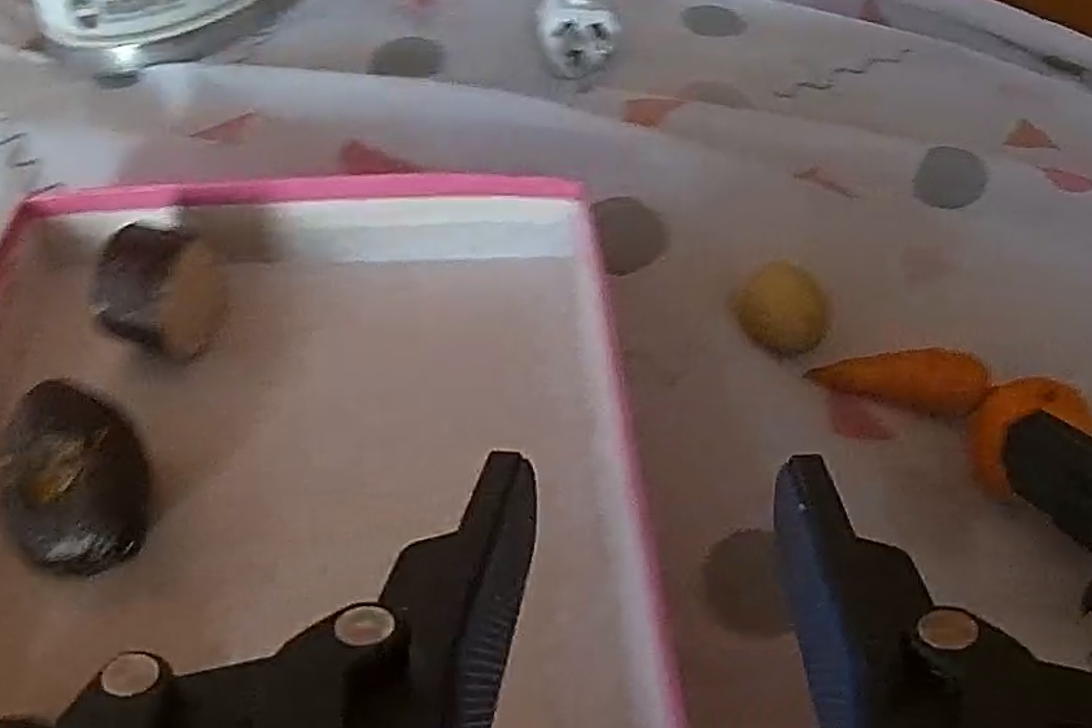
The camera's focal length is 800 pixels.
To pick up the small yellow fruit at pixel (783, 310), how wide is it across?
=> ~28 mm
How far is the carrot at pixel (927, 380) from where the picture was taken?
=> ~231 mm
